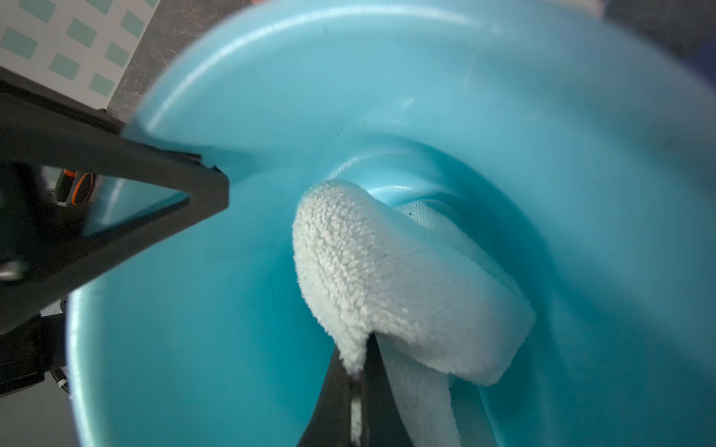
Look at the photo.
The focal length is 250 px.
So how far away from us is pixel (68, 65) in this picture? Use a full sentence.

Pixel (68, 65) is at a depth of 47.5 centimetres.

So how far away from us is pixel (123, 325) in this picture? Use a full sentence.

Pixel (123, 325) is at a depth of 10.9 centimetres.

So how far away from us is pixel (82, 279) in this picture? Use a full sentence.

Pixel (82, 279) is at a depth of 8.5 centimetres.

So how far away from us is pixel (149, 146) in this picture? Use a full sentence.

Pixel (149, 146) is at a depth of 9.0 centimetres.

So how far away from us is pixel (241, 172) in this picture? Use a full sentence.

Pixel (241, 172) is at a depth of 12.0 centimetres.

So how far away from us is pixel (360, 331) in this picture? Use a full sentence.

Pixel (360, 331) is at a depth of 8.0 centimetres.

